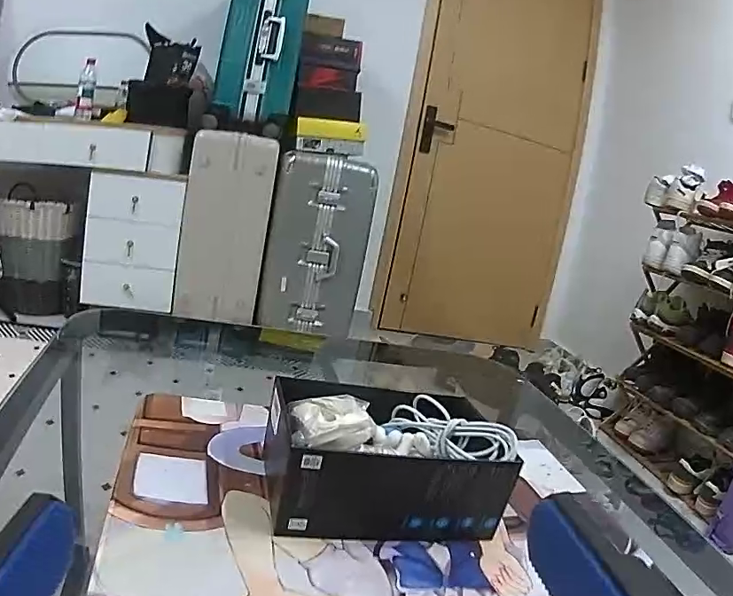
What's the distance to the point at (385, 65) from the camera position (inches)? Around 88.1 in.
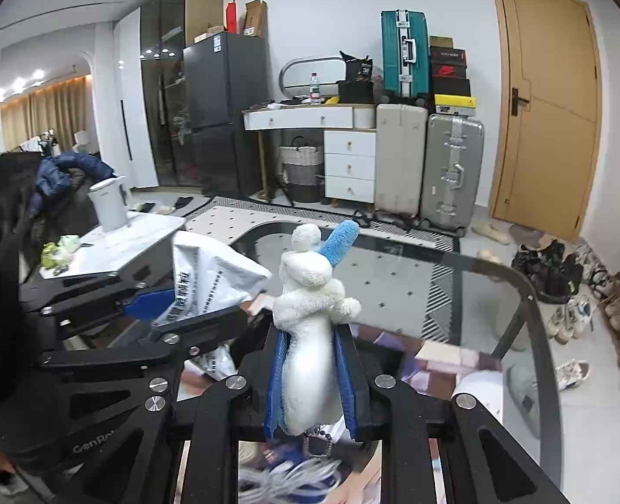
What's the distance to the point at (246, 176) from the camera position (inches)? Around 82.6 in.
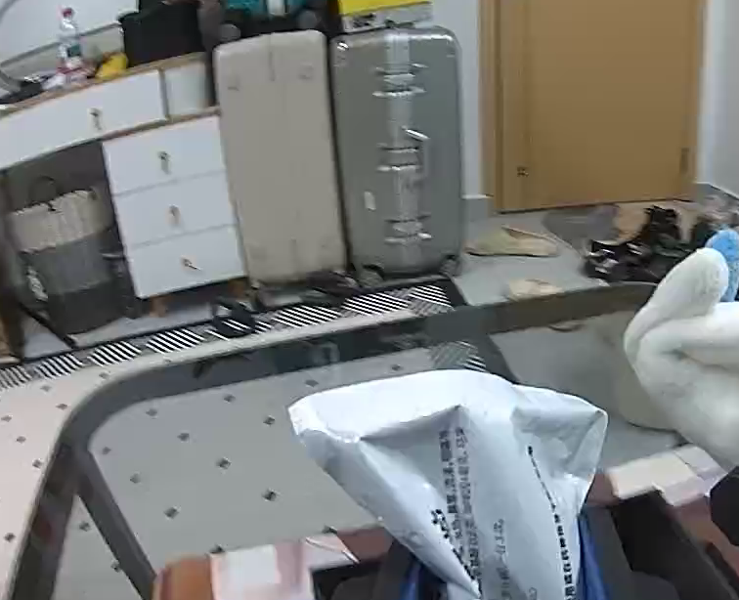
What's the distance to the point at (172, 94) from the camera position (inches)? Around 59.4 in.
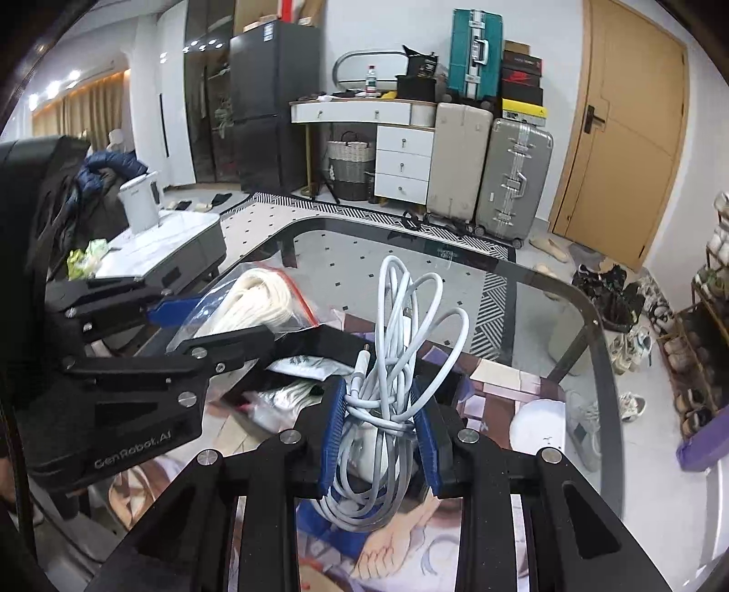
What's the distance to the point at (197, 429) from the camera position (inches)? Around 3.0 in.
